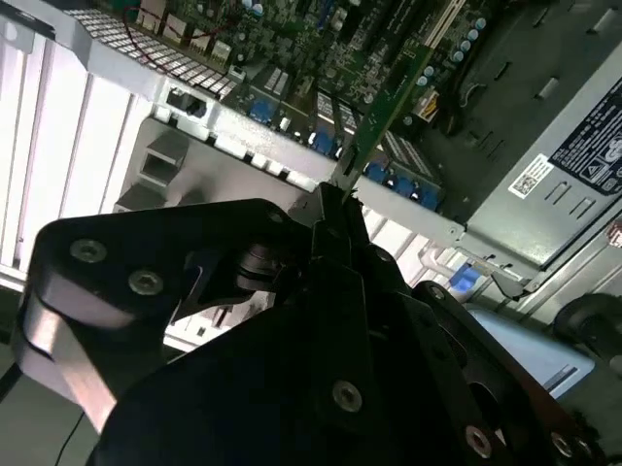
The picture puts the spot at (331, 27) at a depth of 0.310 metres.
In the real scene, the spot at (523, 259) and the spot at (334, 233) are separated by 0.183 metres, point to point.
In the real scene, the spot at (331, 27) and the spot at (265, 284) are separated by 0.271 metres, point to point.
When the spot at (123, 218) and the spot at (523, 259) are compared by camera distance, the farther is the spot at (523, 259).
